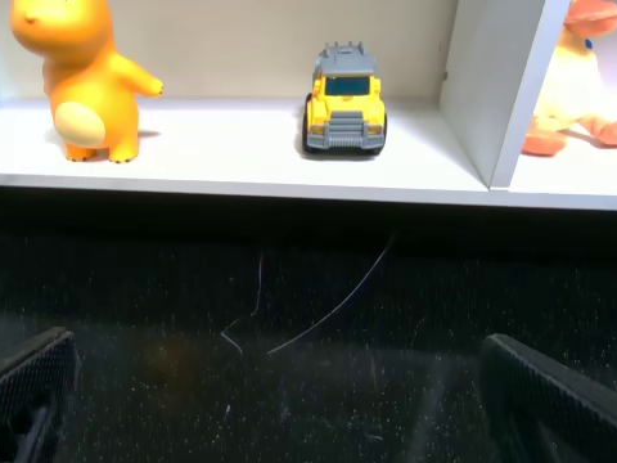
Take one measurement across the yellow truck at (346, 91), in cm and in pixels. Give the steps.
Real size ≈ 8.3 cm
Edges: (344, 148), (348, 43)
Size in the image = √((348 - 344)² + (148 - 43)²) = 105 px
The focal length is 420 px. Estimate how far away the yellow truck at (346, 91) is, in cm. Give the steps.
Distance from the camera = focal length × real size / size in the image = 420 × 8.3 / 105 = 33.2 cm
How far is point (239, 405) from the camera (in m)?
0.259
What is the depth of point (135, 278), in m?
0.367
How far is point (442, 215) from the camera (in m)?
0.427
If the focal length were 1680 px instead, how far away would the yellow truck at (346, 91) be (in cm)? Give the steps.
Distance from the camera = focal length × real size / size in the image = 1680 × 8.3 / 105 = 132.8 cm
